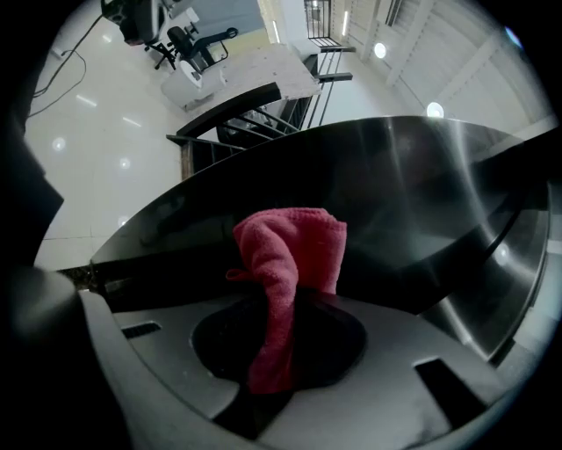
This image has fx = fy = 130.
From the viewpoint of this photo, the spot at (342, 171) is 0.110 m away.
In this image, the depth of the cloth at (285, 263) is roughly 0.098 m.
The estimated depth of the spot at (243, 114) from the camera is 1.241 m.
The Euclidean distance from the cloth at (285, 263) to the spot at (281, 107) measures 3.127 m.
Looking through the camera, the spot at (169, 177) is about 1.038 m away.
